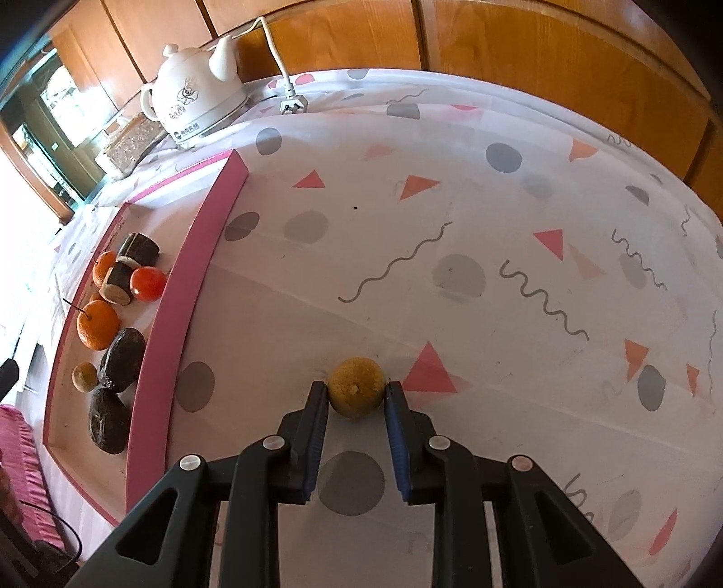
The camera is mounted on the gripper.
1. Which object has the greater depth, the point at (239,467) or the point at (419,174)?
the point at (419,174)
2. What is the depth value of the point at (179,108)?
around 0.265 meters
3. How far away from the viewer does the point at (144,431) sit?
around 0.107 meters
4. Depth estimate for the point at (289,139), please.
around 0.227 meters
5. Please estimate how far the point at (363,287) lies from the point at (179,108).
around 0.415 meters
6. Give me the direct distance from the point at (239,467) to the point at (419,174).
around 0.211 meters
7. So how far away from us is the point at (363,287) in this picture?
around 0.153 meters
